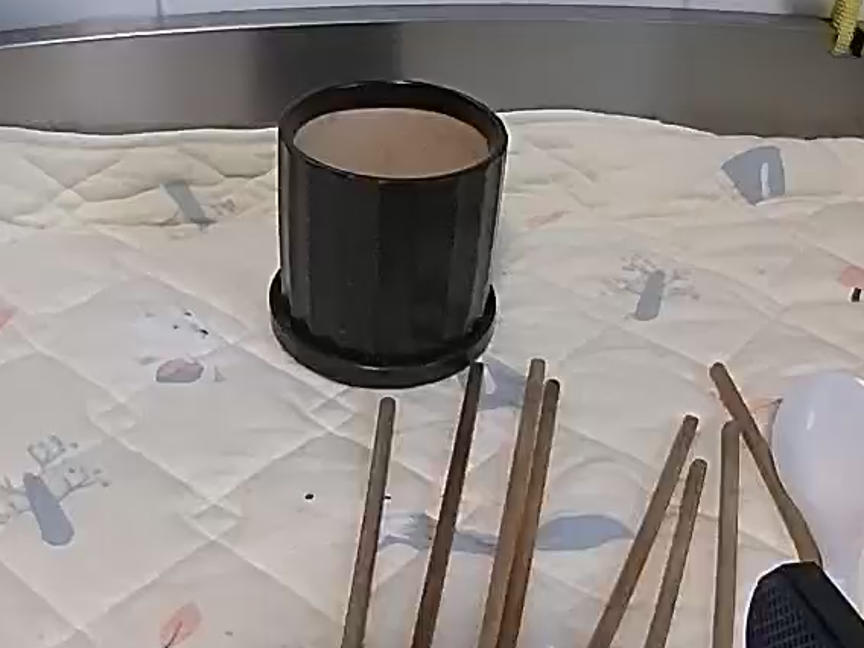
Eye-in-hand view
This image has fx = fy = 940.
the black holder at 384,297 breadth: 0.095 m
the black holder at 384,297 len: 0.151 m
